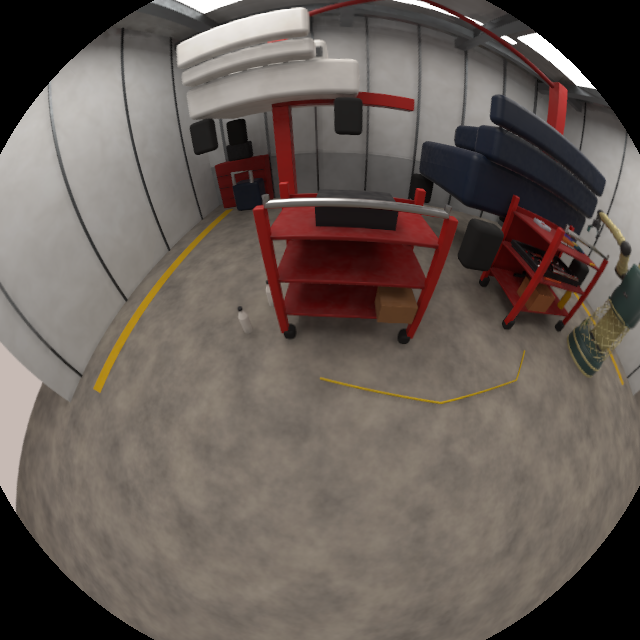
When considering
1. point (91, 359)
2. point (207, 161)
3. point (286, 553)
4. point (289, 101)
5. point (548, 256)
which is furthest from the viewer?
point (207, 161)

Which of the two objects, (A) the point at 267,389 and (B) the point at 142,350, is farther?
(B) the point at 142,350

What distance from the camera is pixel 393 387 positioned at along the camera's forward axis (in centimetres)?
113.8

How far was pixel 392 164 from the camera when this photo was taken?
9.173 ft

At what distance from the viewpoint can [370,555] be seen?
544mm

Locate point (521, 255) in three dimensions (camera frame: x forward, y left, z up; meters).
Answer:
(1.156, -1.622, 0.519)

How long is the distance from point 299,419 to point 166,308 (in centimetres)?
154.9

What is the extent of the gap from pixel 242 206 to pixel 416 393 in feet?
11.296

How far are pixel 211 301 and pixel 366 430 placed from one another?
4.942 feet

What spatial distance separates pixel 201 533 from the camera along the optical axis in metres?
0.582

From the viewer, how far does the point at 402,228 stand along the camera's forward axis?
900mm

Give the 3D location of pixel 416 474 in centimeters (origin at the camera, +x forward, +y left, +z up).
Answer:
(80.5, -47.5, -76.0)

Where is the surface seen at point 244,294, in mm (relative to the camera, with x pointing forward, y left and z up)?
(1693, 617, 208)

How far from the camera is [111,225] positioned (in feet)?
4.476

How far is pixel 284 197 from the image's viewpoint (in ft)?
3.582

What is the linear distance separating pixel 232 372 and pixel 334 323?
73.7cm

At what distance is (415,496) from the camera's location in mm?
728

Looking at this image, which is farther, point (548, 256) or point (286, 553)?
point (548, 256)

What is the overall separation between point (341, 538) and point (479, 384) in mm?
1183

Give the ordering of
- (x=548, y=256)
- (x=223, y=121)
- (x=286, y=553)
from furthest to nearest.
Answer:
(x=223, y=121) → (x=548, y=256) → (x=286, y=553)

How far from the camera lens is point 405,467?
0.838 metres

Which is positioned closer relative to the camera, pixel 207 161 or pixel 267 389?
pixel 267 389

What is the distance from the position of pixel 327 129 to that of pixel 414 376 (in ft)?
11.811
